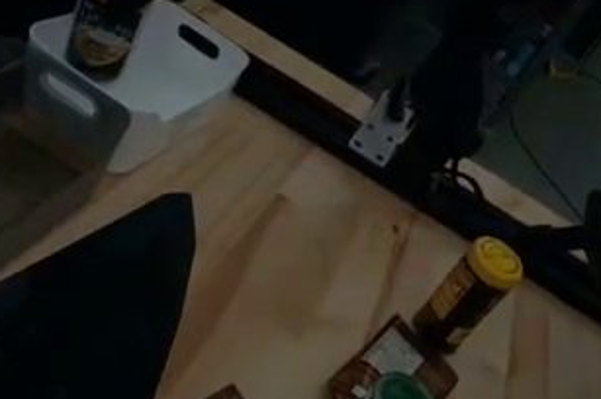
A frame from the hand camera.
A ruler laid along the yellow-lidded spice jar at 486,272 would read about twelve centimetres.
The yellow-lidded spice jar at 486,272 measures four centimetres across.
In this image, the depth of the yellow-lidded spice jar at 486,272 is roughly fifty-three centimetres.
